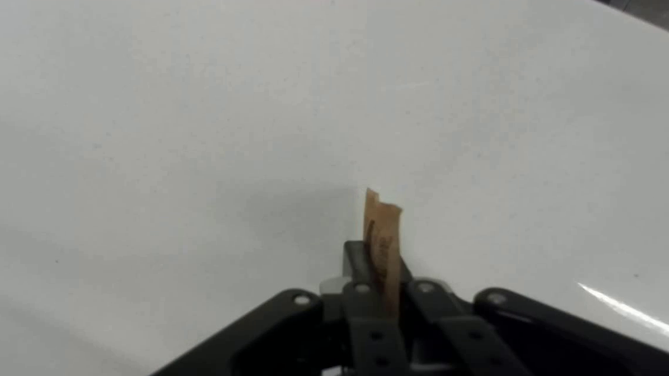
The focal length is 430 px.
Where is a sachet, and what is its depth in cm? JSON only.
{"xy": [387, 227], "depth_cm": 14.5}
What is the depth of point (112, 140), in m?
0.190
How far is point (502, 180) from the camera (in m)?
0.166
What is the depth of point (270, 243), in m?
0.188
